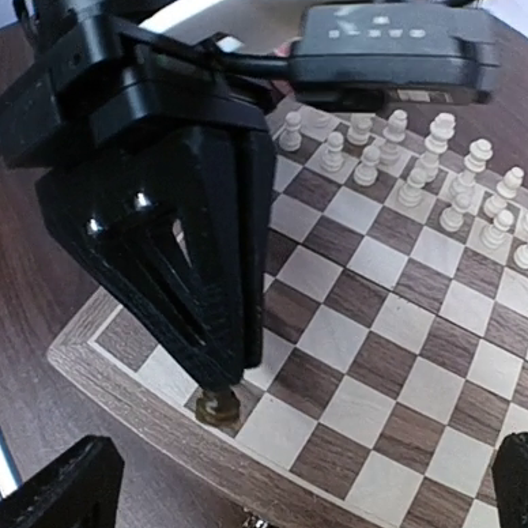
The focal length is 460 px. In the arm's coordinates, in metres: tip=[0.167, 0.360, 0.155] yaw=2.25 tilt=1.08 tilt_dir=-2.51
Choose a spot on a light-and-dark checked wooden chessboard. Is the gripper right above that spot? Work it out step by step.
Light-and-dark checked wooden chessboard: at (417, 349)
Where the gripper would land: (285, 504)
Gap right in the image ≈ 0.073 m
Gap up in the image ≈ 0.082 m
Image right, in the arm's axes = (cos(yaw), sin(yaw)) = (cos(2.25), sin(2.25)) = (-0.628, 0.778)
Image up, in the arm's axes = (-sin(yaw), cos(yaw)) = (-0.778, -0.628)
Move = gap right × image right + gap up × image up = 0.073 × (-0.628, 0.778) + 0.082 × (-0.778, -0.628) = (-0.110, 0.005) m
New position = tip + move = (0.167, 0.360) + (-0.110, 0.005) = (0.057, 0.365) m
Length of the move = √((-0.110)² + 0.005²) = 0.110 m
Lined up (within 0.02 m)? 0.110 ≥ 0.02, so no
